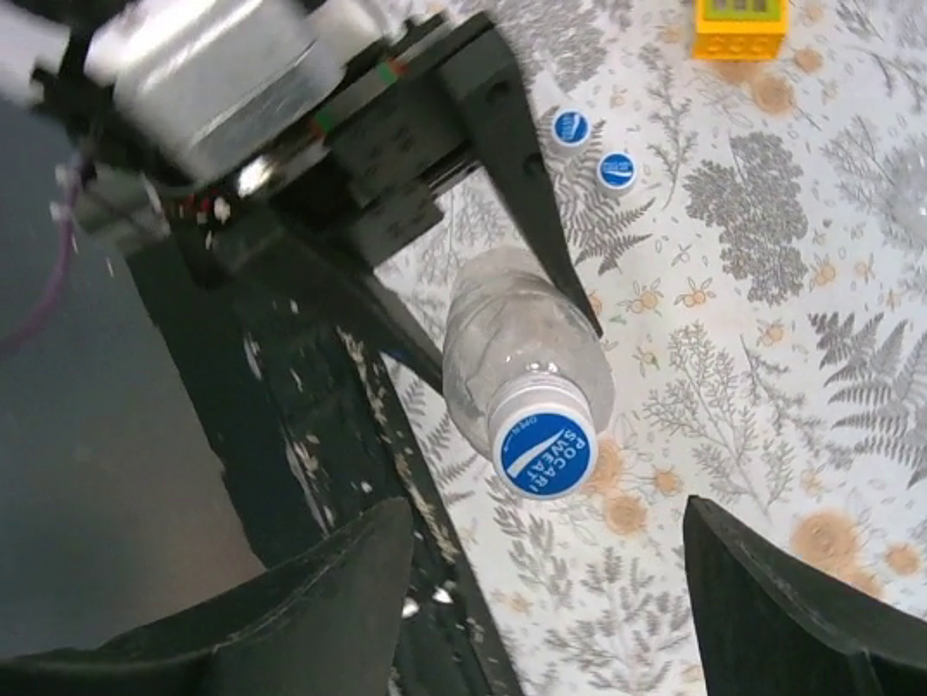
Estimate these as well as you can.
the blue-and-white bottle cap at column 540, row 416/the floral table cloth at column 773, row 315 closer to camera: blue-and-white bottle cap
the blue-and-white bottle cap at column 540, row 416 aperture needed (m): 0.028
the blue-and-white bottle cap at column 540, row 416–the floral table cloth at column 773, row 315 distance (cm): 36.0
